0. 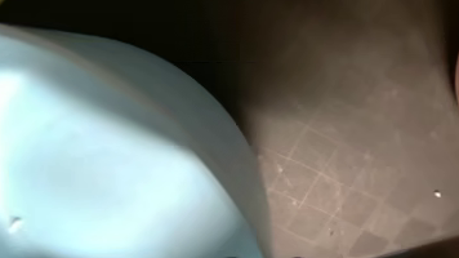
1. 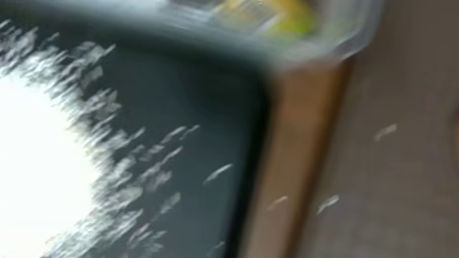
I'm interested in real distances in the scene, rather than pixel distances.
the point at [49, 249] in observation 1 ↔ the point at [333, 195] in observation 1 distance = 19.3 centimetres.
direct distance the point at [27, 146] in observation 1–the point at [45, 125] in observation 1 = 1.7 centimetres.
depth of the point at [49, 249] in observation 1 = 27.9 centimetres.
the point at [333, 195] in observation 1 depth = 29.4 centimetres.
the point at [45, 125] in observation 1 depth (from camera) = 28.3 centimetres.
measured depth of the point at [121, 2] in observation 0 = 12.2 centimetres.
